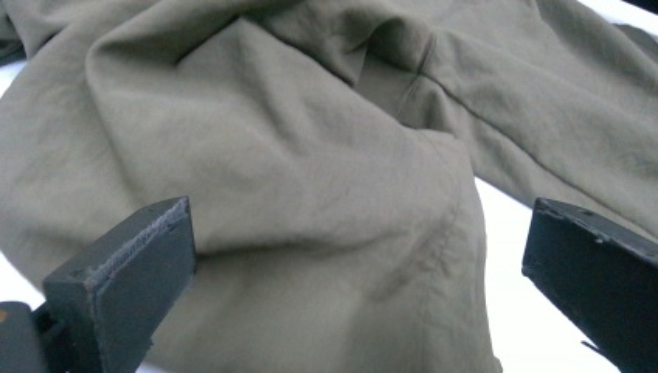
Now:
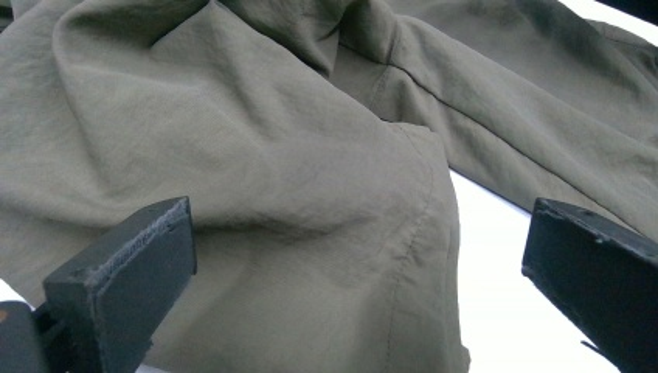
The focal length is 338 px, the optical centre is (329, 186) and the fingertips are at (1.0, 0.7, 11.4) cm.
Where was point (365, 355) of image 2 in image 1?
[397, 366]
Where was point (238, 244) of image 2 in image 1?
[273, 262]
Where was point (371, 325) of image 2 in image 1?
[404, 339]
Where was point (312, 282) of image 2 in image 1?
[344, 295]
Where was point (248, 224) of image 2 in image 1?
[284, 245]
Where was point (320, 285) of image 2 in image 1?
[352, 298]
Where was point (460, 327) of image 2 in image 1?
[490, 337]
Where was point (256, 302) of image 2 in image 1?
[290, 317]
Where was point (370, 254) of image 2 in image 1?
[400, 267]
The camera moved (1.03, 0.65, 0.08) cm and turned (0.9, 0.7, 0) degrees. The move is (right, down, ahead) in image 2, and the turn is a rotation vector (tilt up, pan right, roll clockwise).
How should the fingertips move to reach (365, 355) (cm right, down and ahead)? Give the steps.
Same point in image 1: (397, 366)
Lens distortion: small
Corrected for the turn = (397, 366) rotated by (-0.9, -0.7, 0) degrees = (393, 372)
Shift in x = 393 - 365 = 28 px
Pixels from centre = 393 - 329 = 64 px
Depth = (focal length * move right - pixels from centre * move ahead) / shift = (338 * 1.03 - 64 * 0.08) / 28 = (348.14 - 5.12) / 28 = 343.02 / 28 = 12.3 cm
Right of the camera = (x - centre x) * depth / focal length = (365 - 329) * 12.3 / 338 = 1.3 cm
Down from the camera = (y - centre y) * depth / focal length = (355 - 186) * 12.3 / 338 = 6.2 cm
From the fingertips = (right, down, depth) - fingertips = (1.3, 6.2, 12.3) - (1.0, 0.7, 11.4) = (0.3, 5.5, 0.9) cm
Between the fingers? no
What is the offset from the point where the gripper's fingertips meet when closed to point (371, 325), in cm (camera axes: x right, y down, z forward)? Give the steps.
Same point in image 1: (404, 339)
Lens distortion: small
Corrected for the turn = (404, 339) rotated by (-0.9, -0.7, 0) degrees = (400, 345)
Shift in x = 400 - 371 = 29 px
Pixels from centre = 400 - 329 = 71 px
Depth = (focal length * move right - pixels from centre * move ahead) / shift = (338 * 1.03 - 71 * 0.08) / 29 = (348.14 - 5.68) / 29 = 342.46 / 29 = 11.8 cm
Right of the camera = (x - centre x) * depth / focal length = (371 - 329) * 11.8 / 338 = 1.5 cm
Down from the camera = (y - centre y) * depth / focal length = (325 - 186) * 11.8 / 338 = 4.9 cm
From the fingertips = (right, down, depth) - fingertips = (1.5, 4.9, 11.8) - (1.0, 0.7, 11.4) = (0.5, 4.2, 0.4) cm
Between the fingers? no
